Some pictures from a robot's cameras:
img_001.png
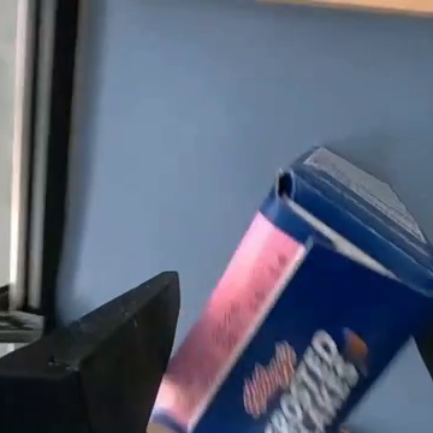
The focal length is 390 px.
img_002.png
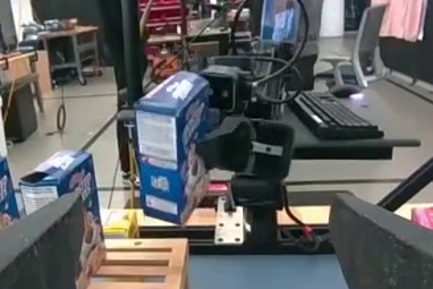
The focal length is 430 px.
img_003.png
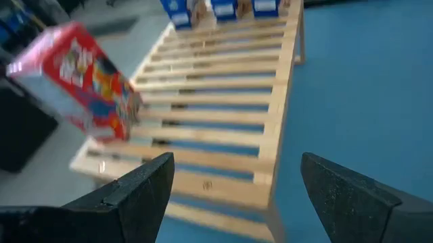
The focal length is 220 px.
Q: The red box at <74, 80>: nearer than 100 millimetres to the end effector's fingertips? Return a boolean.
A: False
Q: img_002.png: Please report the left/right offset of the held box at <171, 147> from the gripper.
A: 10 millimetres left.
